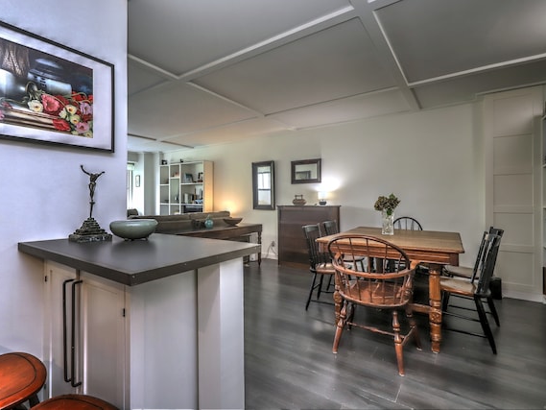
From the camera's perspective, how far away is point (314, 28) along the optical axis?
2101 millimetres

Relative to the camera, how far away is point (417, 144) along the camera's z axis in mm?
4168

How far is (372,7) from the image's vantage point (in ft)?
6.19

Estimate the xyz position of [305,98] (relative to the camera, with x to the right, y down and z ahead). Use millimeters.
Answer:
(410, -1346, 3551)

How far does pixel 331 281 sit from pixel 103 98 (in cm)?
355

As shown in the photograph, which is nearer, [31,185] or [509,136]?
[31,185]

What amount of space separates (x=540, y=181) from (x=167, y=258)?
4057 mm

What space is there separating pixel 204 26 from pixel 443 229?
3.86 m

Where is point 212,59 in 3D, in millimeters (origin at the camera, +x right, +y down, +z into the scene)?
(-551, -1324, 2544)

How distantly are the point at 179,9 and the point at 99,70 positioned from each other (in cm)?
69

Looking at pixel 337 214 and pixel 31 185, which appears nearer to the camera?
pixel 31 185

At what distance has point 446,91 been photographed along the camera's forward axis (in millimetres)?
3369

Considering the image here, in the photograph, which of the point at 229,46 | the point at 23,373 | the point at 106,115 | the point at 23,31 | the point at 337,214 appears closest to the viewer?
the point at 23,373

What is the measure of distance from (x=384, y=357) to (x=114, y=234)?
201 cm

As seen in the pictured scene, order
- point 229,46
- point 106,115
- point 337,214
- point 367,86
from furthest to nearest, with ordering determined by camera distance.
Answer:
point 337,214 → point 367,86 → point 229,46 → point 106,115

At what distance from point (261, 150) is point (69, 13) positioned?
4.27 m

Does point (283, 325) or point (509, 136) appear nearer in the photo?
point (283, 325)

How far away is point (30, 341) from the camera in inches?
57.3

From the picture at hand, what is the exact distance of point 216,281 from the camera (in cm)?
124

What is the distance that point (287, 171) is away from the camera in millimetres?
5440

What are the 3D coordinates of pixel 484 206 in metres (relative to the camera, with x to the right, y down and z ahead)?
(2.74, 0.03, 3.67)

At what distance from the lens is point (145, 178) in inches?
297

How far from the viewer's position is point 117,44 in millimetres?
1785
